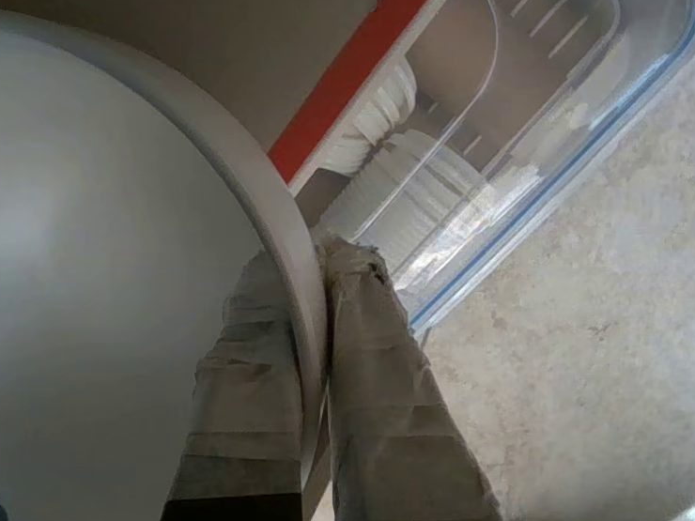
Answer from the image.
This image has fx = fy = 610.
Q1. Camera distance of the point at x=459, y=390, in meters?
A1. The depth is 0.653 meters.

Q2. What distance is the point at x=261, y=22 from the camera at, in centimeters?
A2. 15.4 centimeters or so.

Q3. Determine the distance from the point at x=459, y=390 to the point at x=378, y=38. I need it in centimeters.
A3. Just about 54.8 centimeters.

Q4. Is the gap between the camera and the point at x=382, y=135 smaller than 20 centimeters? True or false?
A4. False

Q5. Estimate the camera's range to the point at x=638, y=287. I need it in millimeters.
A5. It's roughly 592 millimeters from the lens.

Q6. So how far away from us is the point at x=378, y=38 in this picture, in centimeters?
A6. I'd estimate 15.1 centimeters.

